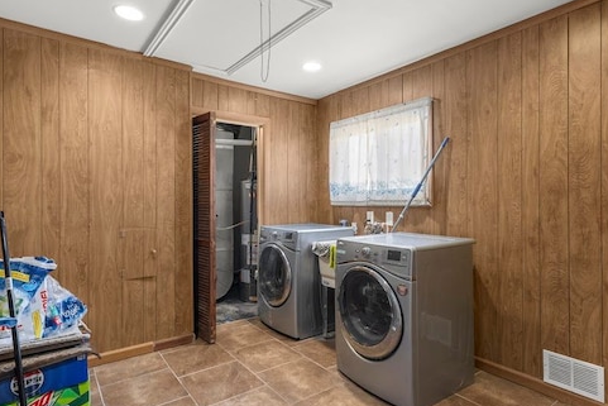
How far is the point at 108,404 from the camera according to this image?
2.18m

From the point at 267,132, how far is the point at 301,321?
1929 millimetres

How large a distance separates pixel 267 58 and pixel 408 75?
1221 millimetres

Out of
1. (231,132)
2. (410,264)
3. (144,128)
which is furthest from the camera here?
(231,132)

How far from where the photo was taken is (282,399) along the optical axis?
224 cm

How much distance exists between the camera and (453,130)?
2790 mm

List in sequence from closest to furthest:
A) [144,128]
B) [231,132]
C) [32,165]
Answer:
1. [32,165]
2. [144,128]
3. [231,132]

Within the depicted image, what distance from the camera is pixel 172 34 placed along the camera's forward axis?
251 centimetres

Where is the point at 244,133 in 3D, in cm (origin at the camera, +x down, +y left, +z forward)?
(-93, 79, 480)

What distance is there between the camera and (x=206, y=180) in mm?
3093

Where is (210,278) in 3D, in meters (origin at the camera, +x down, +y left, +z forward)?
(0.64, 0.79, 3.08)

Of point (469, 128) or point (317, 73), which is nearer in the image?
point (469, 128)

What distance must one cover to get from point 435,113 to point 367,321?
171cm

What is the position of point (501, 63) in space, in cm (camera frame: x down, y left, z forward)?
(-96, -135, 249)

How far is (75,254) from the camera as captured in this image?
2.58m

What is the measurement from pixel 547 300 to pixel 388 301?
101 centimetres

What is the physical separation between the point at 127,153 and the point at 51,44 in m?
0.86

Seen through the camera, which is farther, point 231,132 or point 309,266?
point 231,132

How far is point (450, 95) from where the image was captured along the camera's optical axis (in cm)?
280

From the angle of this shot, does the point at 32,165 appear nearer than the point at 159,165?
Yes

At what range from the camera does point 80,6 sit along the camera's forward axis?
216 centimetres

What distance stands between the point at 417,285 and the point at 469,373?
2.76 feet

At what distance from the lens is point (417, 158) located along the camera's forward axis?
3.01 meters
